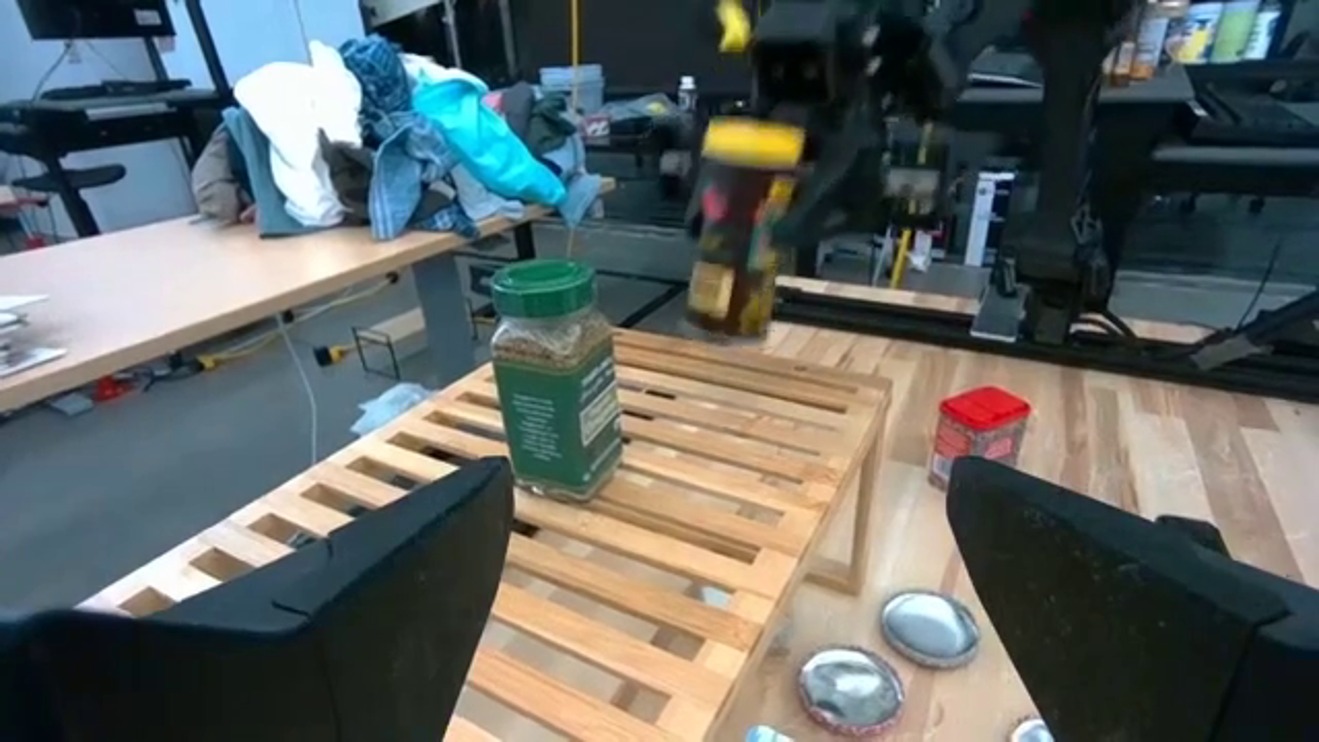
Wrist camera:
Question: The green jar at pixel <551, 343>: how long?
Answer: about 11.0 cm

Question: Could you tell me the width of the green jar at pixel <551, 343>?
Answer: about 5.3 cm

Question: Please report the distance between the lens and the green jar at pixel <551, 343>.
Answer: about 28.2 cm

